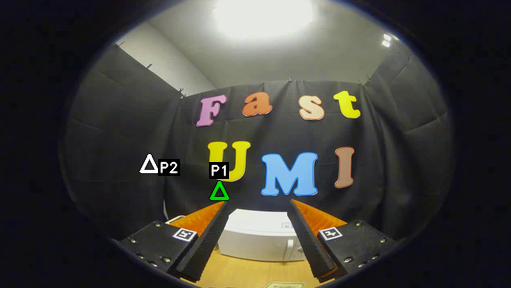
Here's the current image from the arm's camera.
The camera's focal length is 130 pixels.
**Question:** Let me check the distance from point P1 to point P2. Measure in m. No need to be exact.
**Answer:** Around 0.58 m

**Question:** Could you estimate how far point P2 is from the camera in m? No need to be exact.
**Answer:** Around 0.73 m

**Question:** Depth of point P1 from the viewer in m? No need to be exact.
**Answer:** Around 0.79 m

